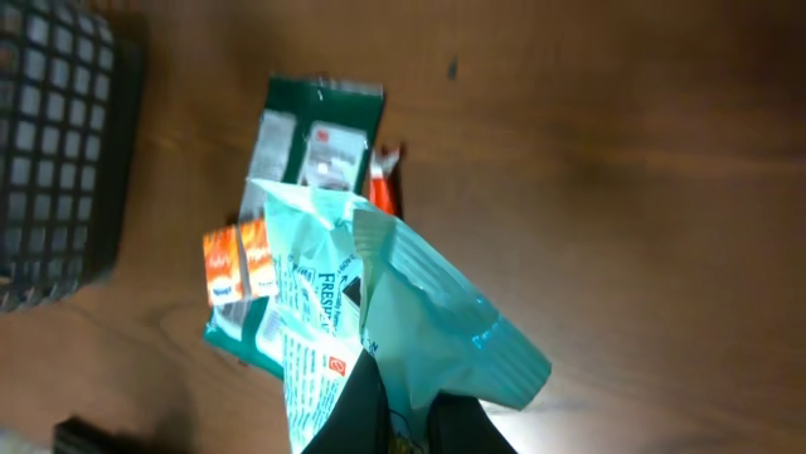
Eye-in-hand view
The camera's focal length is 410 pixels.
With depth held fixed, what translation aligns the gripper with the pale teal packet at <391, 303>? left: 0.1 cm, then up: 2.1 cm
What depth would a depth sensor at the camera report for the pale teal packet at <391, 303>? 8.4 cm
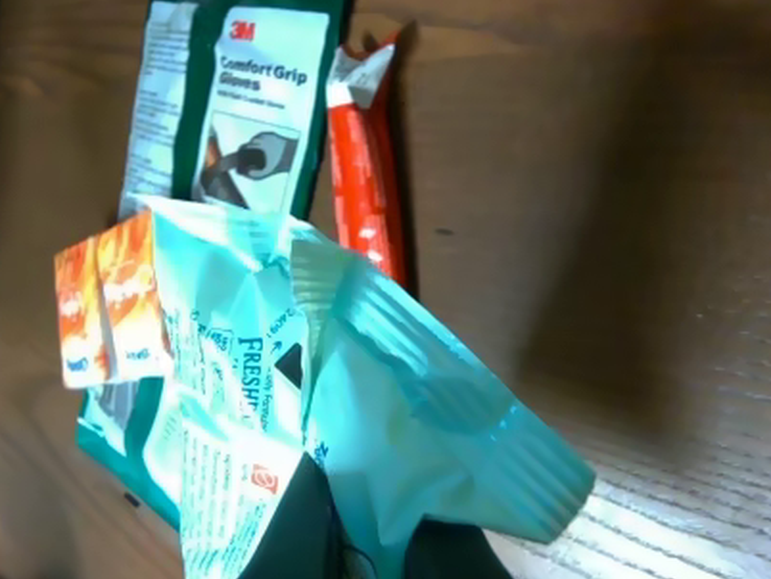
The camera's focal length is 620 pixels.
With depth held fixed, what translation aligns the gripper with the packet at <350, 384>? left: 0.1 cm, then up: 2.1 cm
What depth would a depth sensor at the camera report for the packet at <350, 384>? 8.6 cm
